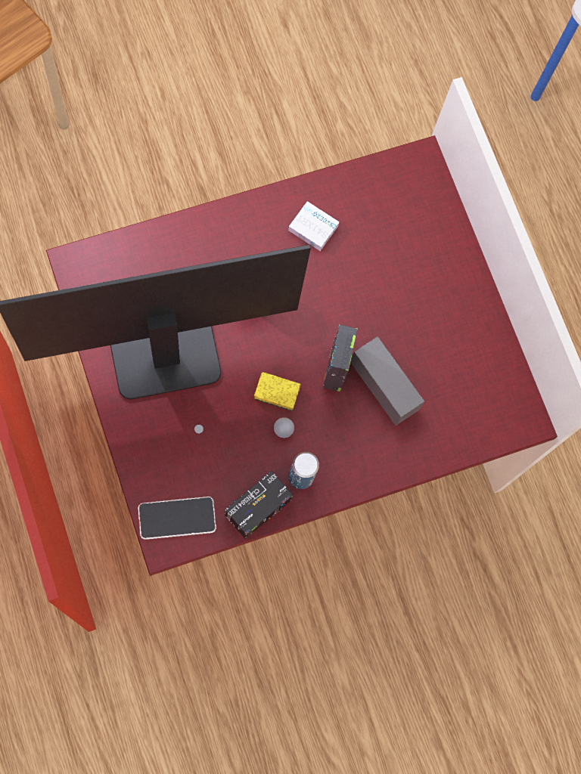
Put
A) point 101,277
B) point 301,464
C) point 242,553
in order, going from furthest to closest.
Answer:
point 242,553 > point 101,277 > point 301,464

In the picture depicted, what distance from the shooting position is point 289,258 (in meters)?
2.254

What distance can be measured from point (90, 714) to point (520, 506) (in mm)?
1220

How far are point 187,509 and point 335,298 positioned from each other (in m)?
0.561

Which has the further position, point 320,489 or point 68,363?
point 68,363

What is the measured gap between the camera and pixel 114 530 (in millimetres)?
3194

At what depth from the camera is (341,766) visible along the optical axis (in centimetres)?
307.9

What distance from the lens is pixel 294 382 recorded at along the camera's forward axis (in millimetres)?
2643

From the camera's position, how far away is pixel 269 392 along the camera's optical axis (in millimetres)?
2634

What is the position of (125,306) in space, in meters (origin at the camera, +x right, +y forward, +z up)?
(-0.305, 2.309, 0.149)

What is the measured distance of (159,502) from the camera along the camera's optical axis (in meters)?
2.577

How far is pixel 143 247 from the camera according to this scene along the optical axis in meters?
2.728

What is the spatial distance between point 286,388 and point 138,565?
795 millimetres

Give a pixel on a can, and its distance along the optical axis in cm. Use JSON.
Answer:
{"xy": [303, 470], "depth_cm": 248.5}

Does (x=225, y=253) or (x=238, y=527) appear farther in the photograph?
(x=225, y=253)

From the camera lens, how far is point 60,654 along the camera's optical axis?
310.5 cm

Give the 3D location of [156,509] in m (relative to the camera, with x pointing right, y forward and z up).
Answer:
(-0.275, 2.572, -0.253)

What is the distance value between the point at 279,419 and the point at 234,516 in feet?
0.765
